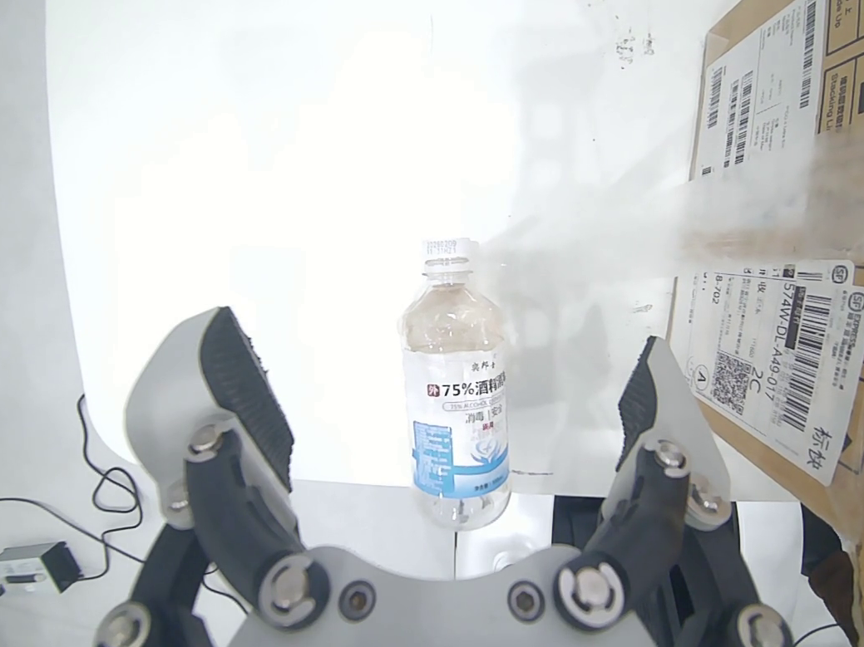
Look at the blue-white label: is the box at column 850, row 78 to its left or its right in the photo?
right

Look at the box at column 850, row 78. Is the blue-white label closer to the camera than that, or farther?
farther

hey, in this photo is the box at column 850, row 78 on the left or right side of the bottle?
right

